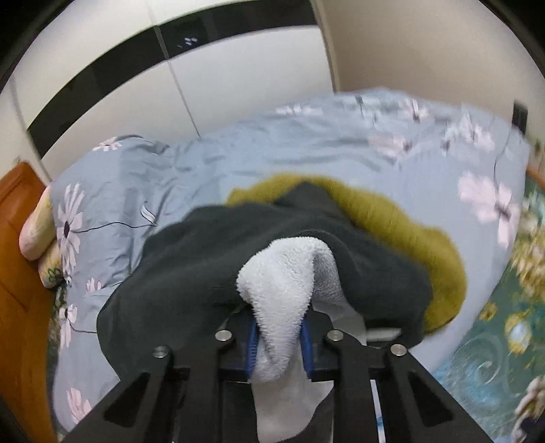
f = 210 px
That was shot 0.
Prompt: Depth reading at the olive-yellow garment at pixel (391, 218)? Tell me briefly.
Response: The depth is 7.8 inches.

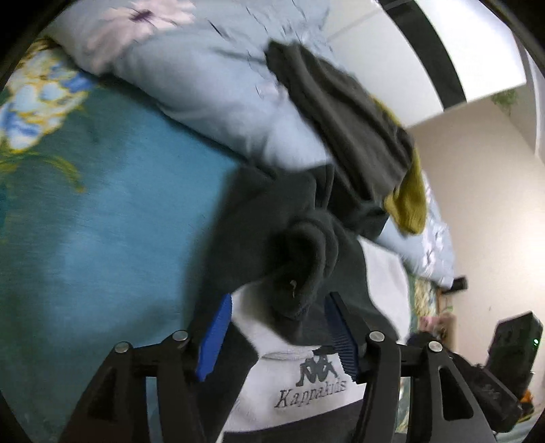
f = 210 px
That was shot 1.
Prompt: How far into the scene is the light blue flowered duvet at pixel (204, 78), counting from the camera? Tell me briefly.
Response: 6.4 inches.

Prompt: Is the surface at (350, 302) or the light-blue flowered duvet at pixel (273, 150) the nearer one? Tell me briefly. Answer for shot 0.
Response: The surface at (350, 302) is in front.

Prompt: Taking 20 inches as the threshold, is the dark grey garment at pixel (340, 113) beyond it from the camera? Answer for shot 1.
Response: no

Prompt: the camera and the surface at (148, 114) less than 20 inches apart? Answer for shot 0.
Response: no

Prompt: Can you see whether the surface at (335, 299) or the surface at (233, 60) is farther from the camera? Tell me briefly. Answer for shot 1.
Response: The surface at (233, 60) sits farther back.

